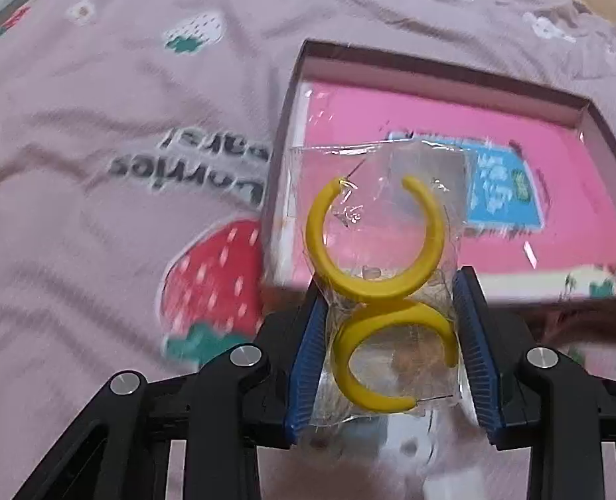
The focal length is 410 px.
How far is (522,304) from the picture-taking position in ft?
0.670

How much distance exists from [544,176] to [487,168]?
2.36 inches

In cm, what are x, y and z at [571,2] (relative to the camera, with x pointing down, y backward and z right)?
(-40.2, -47.7, 42.4)

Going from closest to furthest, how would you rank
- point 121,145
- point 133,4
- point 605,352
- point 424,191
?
point 424,191, point 605,352, point 121,145, point 133,4

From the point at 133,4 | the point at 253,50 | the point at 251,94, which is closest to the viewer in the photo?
the point at 251,94

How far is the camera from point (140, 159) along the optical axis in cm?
27.1

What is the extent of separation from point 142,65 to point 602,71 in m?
0.572

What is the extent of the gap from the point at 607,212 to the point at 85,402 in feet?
1.360

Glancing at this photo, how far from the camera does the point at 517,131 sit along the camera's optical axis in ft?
1.099

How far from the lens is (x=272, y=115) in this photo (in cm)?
30.1

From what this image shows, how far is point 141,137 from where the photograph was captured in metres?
0.279

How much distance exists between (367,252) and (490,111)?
316 mm

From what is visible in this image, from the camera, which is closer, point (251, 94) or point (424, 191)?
point (424, 191)

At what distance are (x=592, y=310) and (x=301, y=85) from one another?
286mm

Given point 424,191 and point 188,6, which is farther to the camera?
point 188,6

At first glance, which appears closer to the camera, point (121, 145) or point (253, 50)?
point (121, 145)

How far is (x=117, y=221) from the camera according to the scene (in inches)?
9.79

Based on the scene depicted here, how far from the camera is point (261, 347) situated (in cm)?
8.8

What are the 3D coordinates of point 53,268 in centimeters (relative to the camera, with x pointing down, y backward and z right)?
(1.9, -22.0, -16.0)

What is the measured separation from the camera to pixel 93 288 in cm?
21.9

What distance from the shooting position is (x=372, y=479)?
0.601ft

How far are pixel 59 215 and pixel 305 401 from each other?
0.790 feet

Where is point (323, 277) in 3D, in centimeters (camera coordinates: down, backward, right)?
(0.7, -10.6, 0.4)
